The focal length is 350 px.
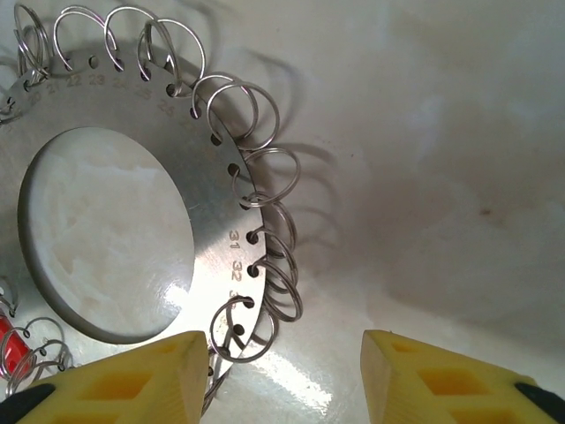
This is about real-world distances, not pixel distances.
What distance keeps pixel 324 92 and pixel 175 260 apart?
8.0 cm

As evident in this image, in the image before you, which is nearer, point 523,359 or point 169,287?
point 523,359

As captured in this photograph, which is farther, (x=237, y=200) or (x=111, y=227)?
(x=111, y=227)

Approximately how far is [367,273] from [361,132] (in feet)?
0.143

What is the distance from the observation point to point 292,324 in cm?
11.9

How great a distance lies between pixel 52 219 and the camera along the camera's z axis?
147 millimetres

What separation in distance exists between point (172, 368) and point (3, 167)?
0.453 feet

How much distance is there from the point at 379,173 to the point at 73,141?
118mm

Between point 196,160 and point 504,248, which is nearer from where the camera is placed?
point 504,248

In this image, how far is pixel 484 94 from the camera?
0.306ft

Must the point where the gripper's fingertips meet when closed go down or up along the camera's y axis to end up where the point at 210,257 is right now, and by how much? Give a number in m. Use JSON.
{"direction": "up", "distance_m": 0.021}

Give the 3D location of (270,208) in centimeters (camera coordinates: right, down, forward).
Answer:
(-0.4, -0.2, 11.5)

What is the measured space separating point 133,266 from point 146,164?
0.041 meters

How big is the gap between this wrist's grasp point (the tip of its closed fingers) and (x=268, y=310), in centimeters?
2.7

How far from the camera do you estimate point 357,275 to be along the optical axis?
0.362 ft

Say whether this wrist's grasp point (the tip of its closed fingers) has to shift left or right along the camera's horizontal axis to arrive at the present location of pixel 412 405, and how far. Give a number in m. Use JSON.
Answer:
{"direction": "right", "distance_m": 0.022}

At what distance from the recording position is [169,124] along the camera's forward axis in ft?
0.398

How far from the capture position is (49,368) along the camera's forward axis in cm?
15.9

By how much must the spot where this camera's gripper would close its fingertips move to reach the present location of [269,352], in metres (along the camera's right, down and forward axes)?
(-0.005, 0.014, 0.030)

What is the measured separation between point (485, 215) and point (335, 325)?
0.057 m

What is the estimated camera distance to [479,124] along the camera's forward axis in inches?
3.72

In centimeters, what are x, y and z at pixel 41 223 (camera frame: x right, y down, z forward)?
(-10.5, 0.3, 14.9)

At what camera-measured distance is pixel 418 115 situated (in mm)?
99

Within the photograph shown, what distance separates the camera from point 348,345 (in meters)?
0.114

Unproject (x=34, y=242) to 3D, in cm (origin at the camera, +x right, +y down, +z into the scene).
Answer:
(-10.9, 1.2, 15.2)
